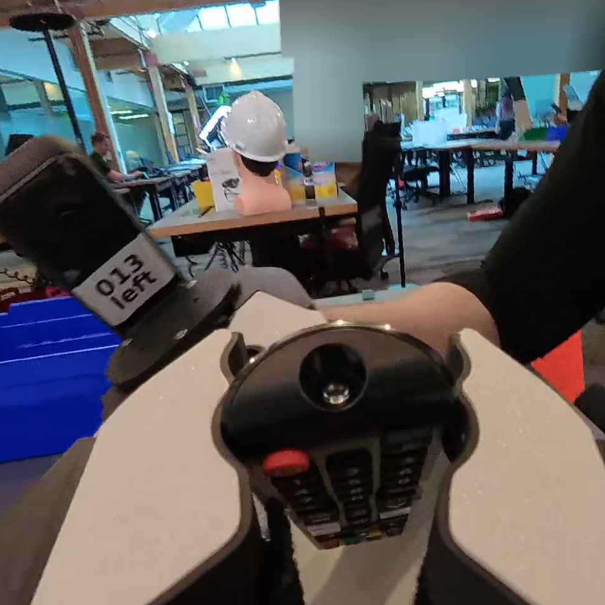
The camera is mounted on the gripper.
Prompt: Measured from the camera, is the spot at pixel (547, 149) farther than the spot at pixel (132, 359)? Write 1 for yes and 0 for no.
Response: 1

Prompt: Which of the spot at pixel (24, 298) and the spot at pixel (63, 257) is at the front, depth-wise?
Response: The spot at pixel (63, 257)

Prompt: From where this photo was taken, how far away is the spot at pixel (548, 540) in millimetres?
Response: About 64 mm

Prompt: From the camera's point of view, which is nearer: the spot at pixel (139, 404) or the spot at pixel (476, 302)?
Response: The spot at pixel (139, 404)

Prompt: How far off is the spot at pixel (547, 149) from the spot at pixel (139, 404) in millimetres?
Response: About 4208 mm

